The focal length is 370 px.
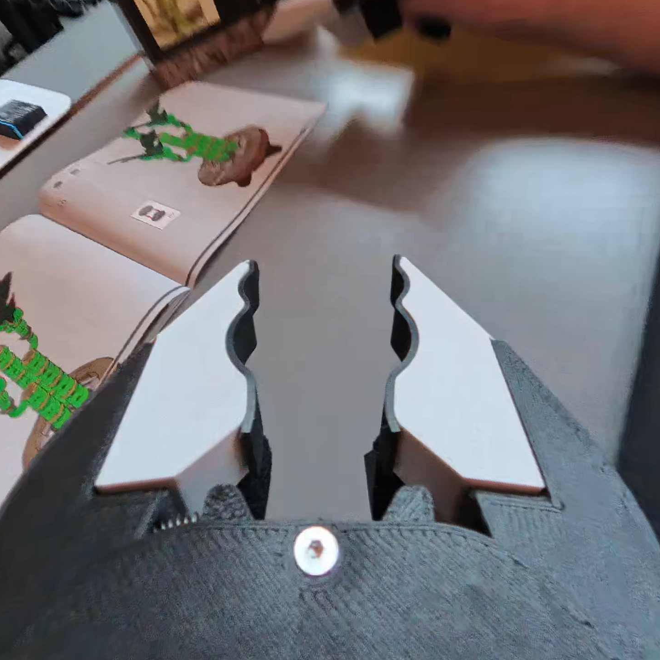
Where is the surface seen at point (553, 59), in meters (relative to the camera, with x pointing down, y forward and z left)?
(-0.215, 0.270, -0.175)

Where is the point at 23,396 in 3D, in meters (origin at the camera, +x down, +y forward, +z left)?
(0.038, 0.228, 0.187)

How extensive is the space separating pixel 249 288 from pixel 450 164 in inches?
7.77

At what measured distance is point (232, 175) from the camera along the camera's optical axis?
278 mm

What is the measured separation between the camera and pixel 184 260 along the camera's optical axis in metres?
0.246

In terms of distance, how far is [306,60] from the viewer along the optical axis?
32.9 cm

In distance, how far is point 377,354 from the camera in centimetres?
20.2

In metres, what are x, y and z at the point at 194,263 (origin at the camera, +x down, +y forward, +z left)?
(-0.048, 0.244, 0.092)

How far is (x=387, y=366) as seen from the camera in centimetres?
19.9

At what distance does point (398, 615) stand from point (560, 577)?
0.024m

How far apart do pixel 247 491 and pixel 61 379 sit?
13.9 centimetres

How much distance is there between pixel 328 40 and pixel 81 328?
0.343 m

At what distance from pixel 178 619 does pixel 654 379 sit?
0.648ft

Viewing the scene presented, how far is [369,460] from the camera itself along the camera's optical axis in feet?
0.599

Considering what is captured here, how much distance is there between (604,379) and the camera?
17.8 centimetres

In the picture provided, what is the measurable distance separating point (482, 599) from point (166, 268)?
0.822 feet

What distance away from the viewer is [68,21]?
6.252 feet

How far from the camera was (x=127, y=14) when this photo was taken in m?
0.285
